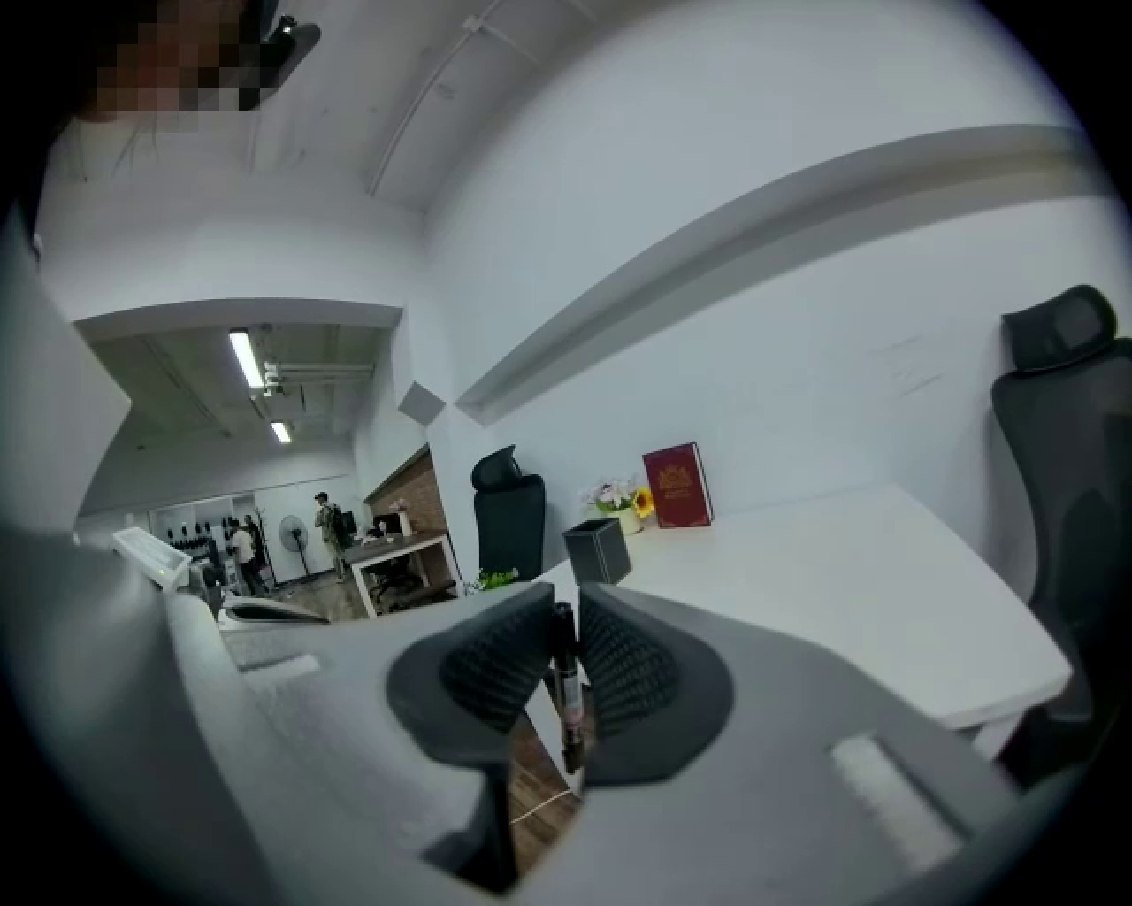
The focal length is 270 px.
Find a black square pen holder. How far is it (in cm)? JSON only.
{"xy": [596, 551], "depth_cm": 47.2}
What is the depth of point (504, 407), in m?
1.294
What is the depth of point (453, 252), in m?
1.221
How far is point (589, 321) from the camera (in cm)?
89.7
